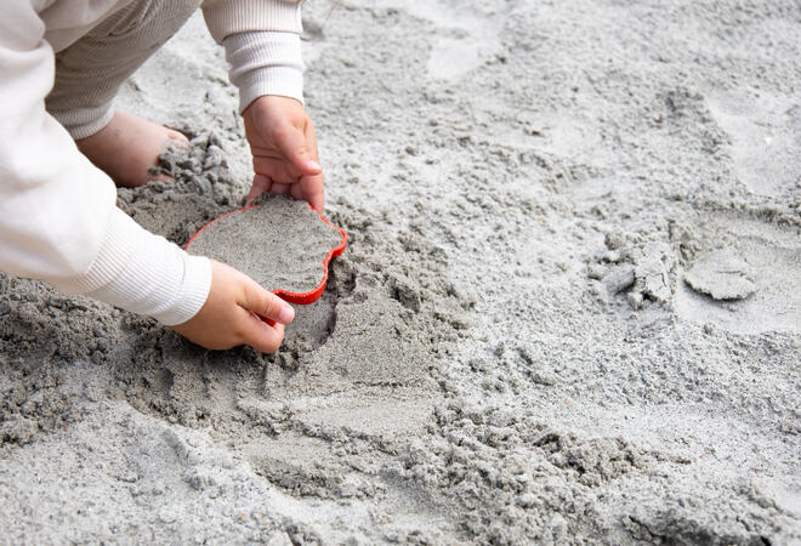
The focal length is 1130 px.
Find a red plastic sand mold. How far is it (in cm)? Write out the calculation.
Pixel: (285, 293)
Opposite edges: (203, 226), (327, 277)
Apparent size = √((327 - 203)² + (277 - 226)²) = 134 px
Actual size ≈ 9.0 cm
Depth = focal length · actual size / apparent size = 1130 · 9.0 / 134 = 75.9 cm
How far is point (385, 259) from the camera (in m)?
0.806
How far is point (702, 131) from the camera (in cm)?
92.4
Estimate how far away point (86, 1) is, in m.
0.671
